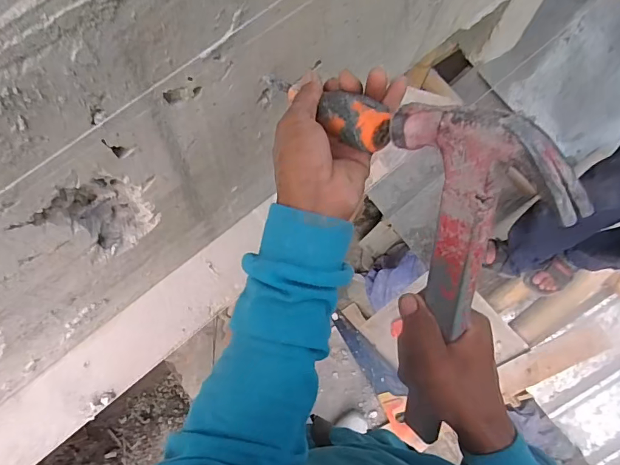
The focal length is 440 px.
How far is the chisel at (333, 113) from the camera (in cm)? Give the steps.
Opposite edges: (266, 80), (391, 136)
Actual size ~ 11.2 cm
Size in the image = sqrt((391 - 266)**2 + (136 - 80)**2) = 137 px
Distance = focal length * actual size / size in the image = 440 * 11.2 / 137 = 36.0 cm
